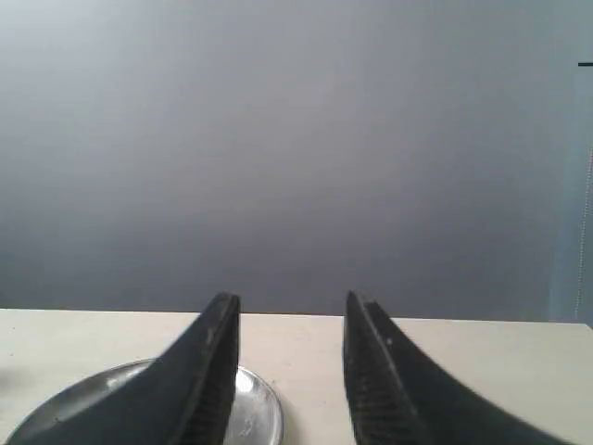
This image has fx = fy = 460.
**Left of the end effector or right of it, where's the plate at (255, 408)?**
left

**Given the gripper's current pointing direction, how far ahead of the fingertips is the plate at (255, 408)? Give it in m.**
0.275

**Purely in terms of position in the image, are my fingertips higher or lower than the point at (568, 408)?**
higher

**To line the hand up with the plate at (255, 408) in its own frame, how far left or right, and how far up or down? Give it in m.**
0.038 left, then 0.297 down

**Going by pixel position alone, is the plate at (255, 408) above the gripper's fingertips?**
no

